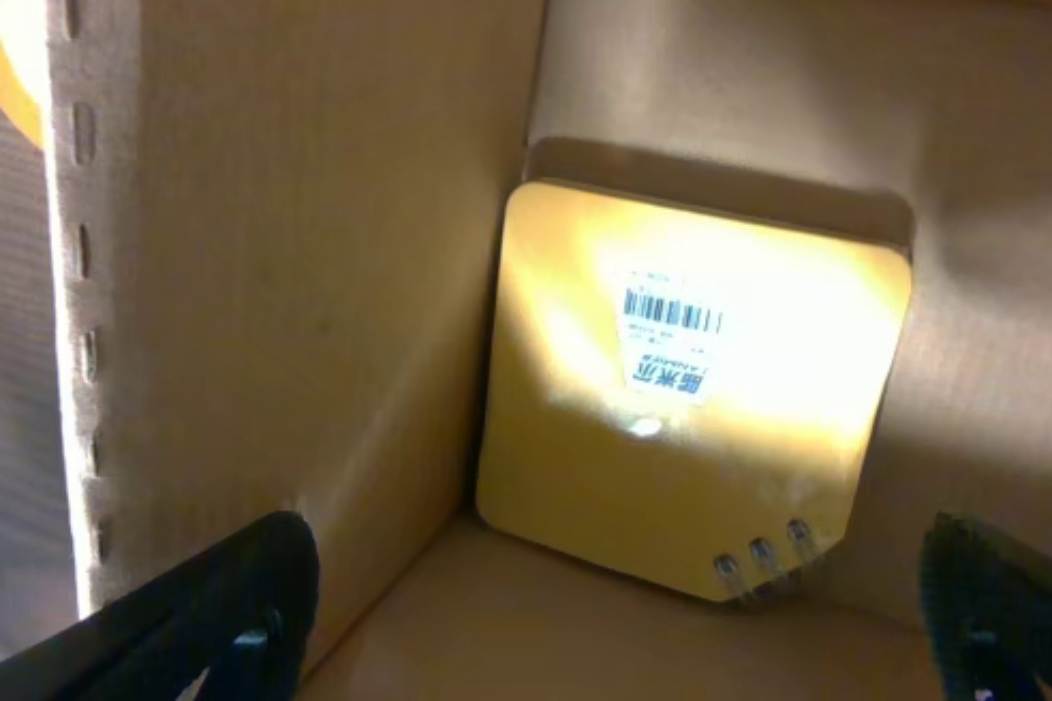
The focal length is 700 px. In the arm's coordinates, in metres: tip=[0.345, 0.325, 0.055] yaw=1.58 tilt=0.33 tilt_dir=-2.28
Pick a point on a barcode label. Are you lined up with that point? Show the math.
Barcode label: pixel (670, 313)
Spot straight below the gripper: (668, 437)
Gap right in the picture ≈ -0.001 m
Gap up in the picture ≈ 0.026 m
Picture right, in the arm's axes = (cos(yaw), sin(yaw)) = (cos(1.58), sin(1.58)) = (-0.009, 1.000)
Picture up, in the arm's axes = (-sin(yaw), cos(yaw)) = (-1.000, -0.009)
Move = gap right * picture right + gap up * picture up = -0.001 * (-0.009, 1.000) + 0.026 * (-1.000, -0.009) = (-0.026, -0.001) m
Goal = tip + move = (0.345, 0.325) + (-0.026, -0.001) = (0.319, 0.324) m
Distance to move = sqrt((-0.026)^2 + (-0.001)^2) = 0.026 m
Lined up (within 0.02 m)? 0.026 >= 0.02, so no
